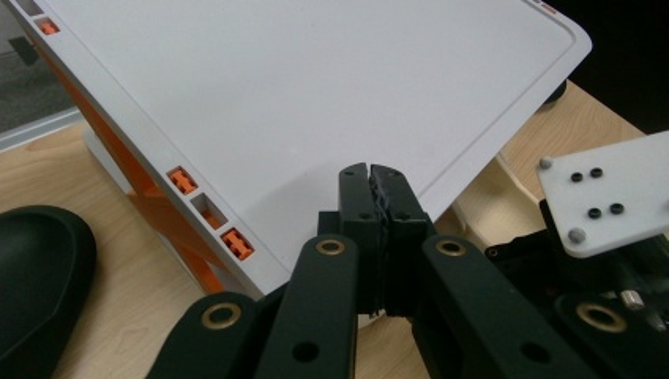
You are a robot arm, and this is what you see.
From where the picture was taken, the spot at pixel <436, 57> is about sixteen centimetres away.
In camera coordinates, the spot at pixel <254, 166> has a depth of eleven centimetres.
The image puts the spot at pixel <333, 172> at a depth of twelve centimetres.
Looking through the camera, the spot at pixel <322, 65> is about fourteen centimetres away.
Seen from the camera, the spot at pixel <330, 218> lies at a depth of nine centimetres.
